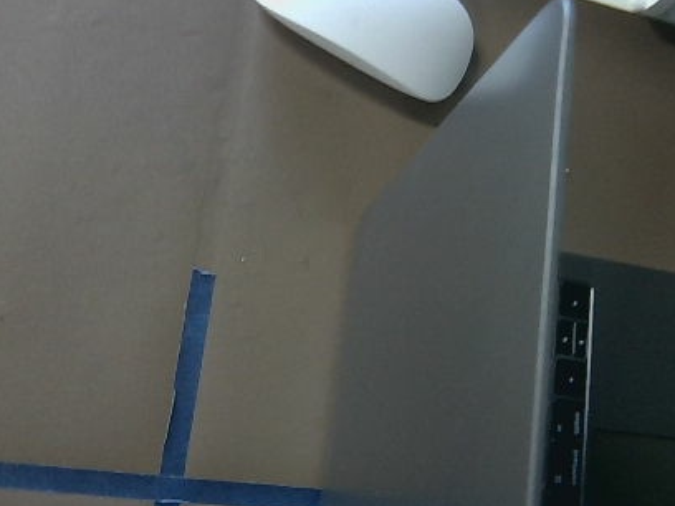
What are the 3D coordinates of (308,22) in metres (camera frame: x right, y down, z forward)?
(-0.013, -0.104, 0.348)

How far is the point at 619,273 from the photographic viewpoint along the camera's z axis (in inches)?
14.83

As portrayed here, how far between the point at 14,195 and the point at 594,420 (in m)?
0.275

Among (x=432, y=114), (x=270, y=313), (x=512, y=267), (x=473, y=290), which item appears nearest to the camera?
(x=512, y=267)

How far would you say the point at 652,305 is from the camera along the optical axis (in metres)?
0.377

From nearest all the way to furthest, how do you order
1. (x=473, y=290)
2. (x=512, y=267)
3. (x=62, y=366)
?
(x=512, y=267)
(x=473, y=290)
(x=62, y=366)

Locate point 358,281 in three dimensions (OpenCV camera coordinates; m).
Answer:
(0.009, 0.012, 0.329)

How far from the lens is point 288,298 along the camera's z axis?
0.340m

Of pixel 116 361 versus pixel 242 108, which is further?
pixel 242 108

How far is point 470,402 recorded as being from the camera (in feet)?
0.573

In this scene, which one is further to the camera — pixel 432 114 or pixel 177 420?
pixel 432 114

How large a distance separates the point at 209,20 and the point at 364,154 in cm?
9.3

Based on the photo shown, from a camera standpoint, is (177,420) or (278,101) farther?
(278,101)

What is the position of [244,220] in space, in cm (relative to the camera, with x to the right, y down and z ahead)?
(-4.1, -1.4, 34.2)

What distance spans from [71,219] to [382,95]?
0.151 metres

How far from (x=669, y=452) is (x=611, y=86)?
189mm

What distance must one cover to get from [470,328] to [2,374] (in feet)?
0.679

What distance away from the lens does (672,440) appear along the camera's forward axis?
1.195ft

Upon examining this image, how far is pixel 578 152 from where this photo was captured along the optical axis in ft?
1.274

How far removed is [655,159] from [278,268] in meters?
0.211

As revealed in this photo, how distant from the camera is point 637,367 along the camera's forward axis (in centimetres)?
36.8

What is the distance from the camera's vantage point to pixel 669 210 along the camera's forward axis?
1.297ft

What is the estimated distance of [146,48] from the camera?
34.6 centimetres
